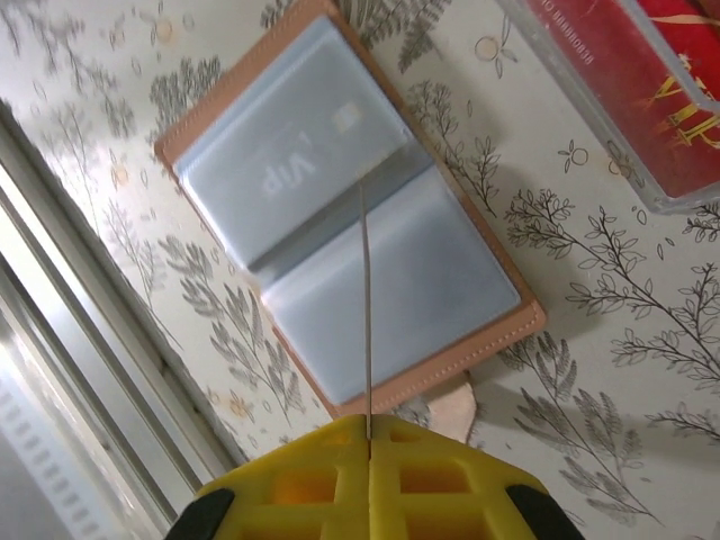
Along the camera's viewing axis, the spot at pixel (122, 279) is 23.4 centimeters out.
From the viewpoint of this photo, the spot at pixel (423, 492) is 7.2 centimeters away.
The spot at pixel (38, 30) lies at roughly 22.0 centimeters from the camera.
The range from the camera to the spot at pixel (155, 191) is 21.7 centimeters.
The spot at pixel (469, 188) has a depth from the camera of 17.2 centimeters.
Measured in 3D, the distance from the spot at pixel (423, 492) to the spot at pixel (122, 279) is 21.6 centimeters.
